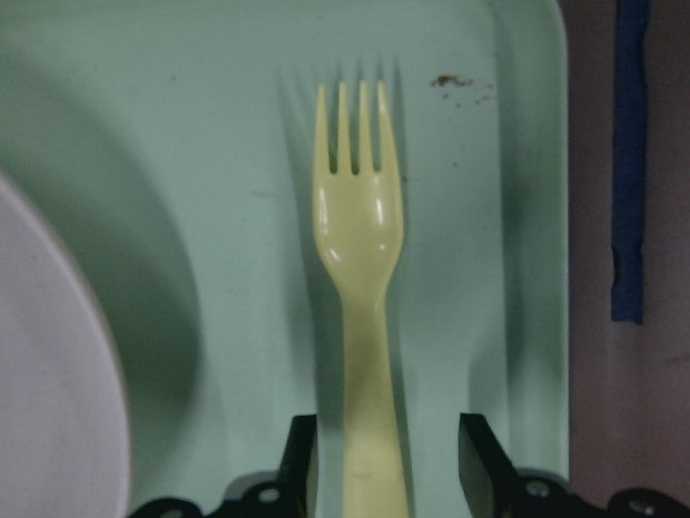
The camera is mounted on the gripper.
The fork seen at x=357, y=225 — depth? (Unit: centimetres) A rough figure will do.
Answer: 15 cm
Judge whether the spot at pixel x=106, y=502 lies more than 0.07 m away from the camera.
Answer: yes
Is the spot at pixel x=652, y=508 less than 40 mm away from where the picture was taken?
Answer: no
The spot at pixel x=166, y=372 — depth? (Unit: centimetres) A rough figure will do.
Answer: 16 cm
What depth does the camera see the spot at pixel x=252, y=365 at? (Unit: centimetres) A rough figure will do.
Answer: 16 cm
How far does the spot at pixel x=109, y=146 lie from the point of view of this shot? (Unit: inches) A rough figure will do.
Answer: 6 in
